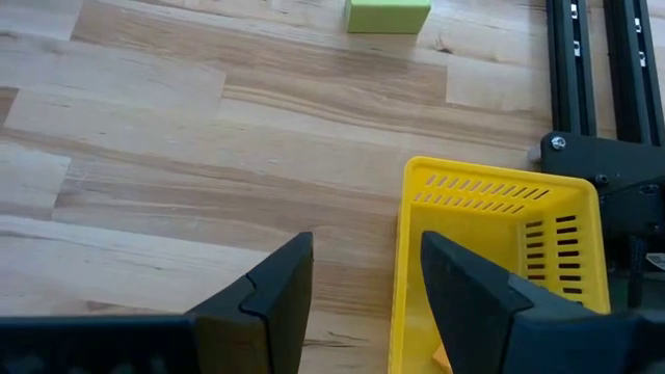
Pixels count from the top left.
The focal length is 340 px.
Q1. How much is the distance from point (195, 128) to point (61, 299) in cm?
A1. 13.8

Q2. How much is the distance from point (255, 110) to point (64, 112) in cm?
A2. 13.4

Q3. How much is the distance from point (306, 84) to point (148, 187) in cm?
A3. 13.6

